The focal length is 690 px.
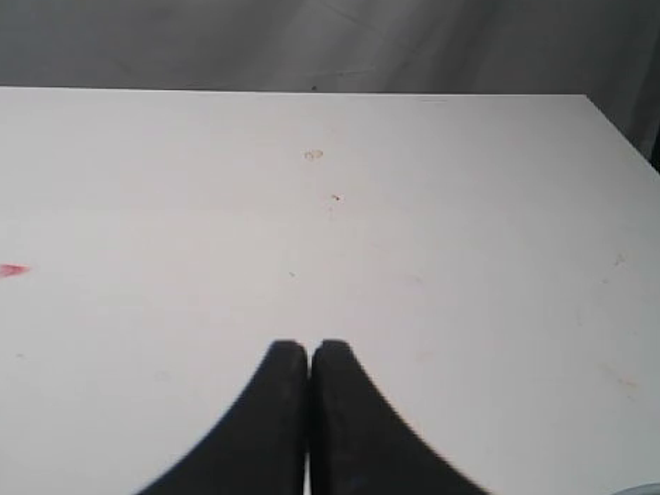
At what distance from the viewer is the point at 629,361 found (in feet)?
1.279

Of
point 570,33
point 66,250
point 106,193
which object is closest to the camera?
point 66,250

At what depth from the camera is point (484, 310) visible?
1.370 feet

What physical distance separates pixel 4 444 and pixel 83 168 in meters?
0.266

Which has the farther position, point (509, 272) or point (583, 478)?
point (509, 272)

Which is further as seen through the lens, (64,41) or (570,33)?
(570,33)

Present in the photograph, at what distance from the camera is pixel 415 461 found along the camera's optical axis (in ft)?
0.258

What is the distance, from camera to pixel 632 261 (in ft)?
1.537

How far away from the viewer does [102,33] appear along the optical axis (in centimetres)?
90.1

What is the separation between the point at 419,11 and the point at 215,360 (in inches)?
27.67

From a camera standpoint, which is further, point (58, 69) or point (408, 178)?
point (58, 69)

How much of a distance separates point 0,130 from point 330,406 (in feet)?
1.854

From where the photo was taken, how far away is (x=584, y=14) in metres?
0.962

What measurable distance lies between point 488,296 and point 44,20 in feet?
2.377

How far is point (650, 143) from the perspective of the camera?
1.070m

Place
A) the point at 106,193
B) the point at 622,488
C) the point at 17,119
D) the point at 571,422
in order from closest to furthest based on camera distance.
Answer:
1. the point at 622,488
2. the point at 571,422
3. the point at 106,193
4. the point at 17,119

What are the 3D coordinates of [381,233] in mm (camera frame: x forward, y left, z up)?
(479, -35, 10)

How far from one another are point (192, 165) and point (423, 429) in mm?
297

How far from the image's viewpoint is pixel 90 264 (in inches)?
16.90

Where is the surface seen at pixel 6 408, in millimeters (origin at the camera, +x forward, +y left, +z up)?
(331, 155, -77)

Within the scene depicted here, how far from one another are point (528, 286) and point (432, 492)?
1.263 ft

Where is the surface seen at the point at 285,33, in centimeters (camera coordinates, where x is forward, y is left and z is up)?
(93.4, 6.0, 29.0)

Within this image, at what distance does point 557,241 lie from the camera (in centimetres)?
48.3
